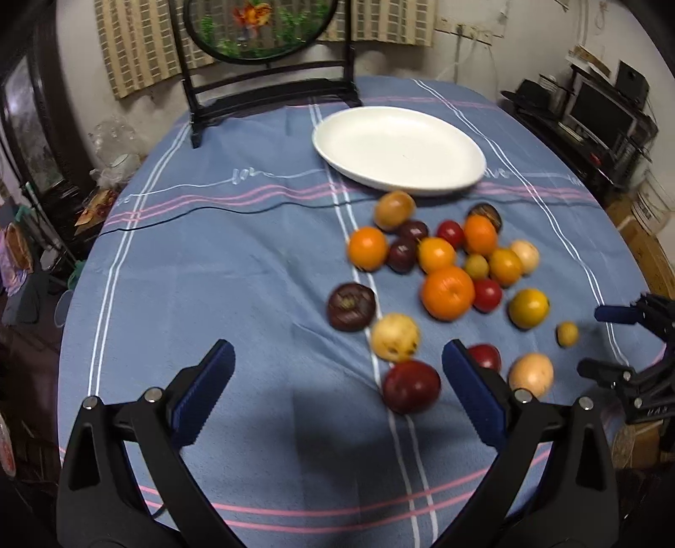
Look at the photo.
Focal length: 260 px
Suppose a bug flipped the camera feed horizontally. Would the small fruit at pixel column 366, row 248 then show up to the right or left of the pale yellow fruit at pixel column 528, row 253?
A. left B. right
B.
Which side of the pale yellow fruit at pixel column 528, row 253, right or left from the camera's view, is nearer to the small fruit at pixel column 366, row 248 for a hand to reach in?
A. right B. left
B.
